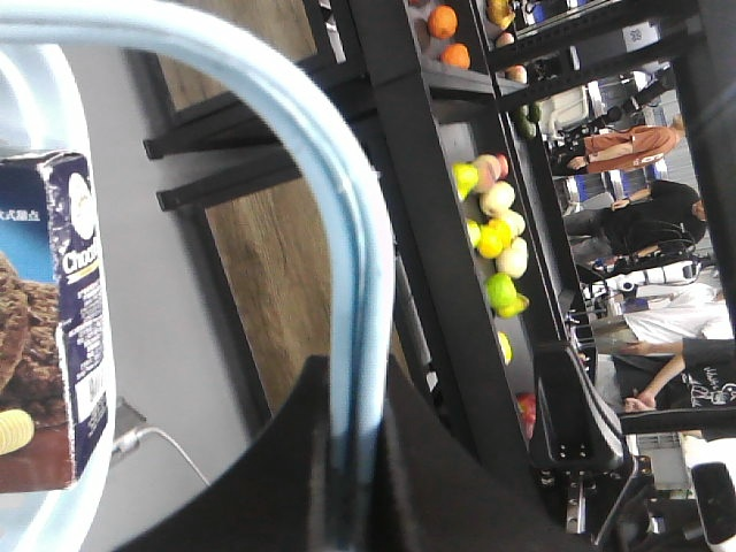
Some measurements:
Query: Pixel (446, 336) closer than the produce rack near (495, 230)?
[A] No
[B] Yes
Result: [B] Yes
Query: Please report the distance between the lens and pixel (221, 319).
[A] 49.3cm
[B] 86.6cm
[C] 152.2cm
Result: [C] 152.2cm
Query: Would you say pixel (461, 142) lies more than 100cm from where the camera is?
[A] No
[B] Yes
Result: [B] Yes
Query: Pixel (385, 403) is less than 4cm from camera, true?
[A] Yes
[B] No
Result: [B] No
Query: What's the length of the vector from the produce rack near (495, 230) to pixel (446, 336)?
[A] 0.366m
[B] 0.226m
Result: [A] 0.366m
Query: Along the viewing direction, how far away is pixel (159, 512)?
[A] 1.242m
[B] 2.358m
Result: [A] 1.242m
